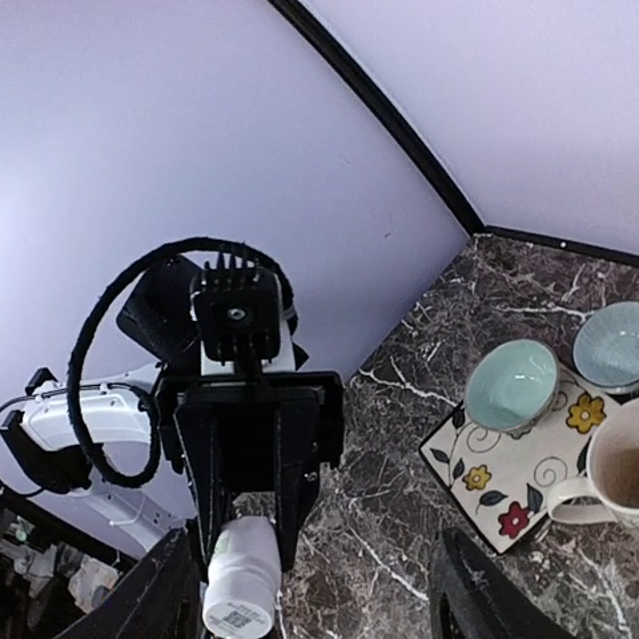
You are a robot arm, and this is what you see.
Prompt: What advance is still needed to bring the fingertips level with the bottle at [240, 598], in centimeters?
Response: About 2.0 centimeters along the axis.

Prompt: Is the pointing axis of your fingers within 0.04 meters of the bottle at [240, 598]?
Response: Nope

